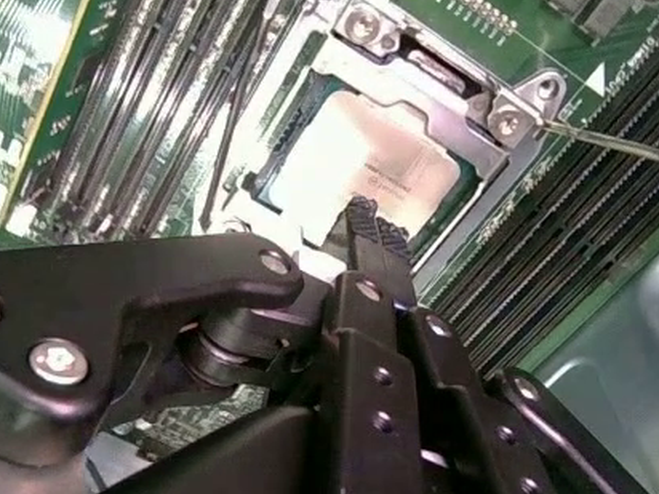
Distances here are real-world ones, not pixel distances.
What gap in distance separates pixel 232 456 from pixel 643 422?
0.140 m

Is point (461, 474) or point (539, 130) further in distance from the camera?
point (539, 130)

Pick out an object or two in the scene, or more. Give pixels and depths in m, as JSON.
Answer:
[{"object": "socket", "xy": [363, 29], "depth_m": 0.164}, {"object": "cpu", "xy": [355, 159], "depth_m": 0.177}]

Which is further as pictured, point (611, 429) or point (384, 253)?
point (611, 429)

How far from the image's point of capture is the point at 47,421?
2.51 inches

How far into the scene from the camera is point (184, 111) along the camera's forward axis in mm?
177

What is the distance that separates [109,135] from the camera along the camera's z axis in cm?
17.9

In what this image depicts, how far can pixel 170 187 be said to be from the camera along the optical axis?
18.8cm

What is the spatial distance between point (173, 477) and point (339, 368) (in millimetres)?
30

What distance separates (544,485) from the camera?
85mm

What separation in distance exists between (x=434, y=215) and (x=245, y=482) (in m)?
0.129

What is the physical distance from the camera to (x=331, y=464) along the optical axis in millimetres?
70

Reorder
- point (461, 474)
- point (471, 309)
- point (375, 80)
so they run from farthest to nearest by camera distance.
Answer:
point (471, 309) → point (375, 80) → point (461, 474)

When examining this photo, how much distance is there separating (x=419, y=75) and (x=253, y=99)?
0.147 feet

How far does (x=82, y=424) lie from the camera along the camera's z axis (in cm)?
6.7

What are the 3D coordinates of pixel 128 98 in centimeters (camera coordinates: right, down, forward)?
(-5.5, -4.0, 17.4)

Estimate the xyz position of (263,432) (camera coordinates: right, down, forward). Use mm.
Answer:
(-8, 24, 79)

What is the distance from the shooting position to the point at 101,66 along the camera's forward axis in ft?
0.552
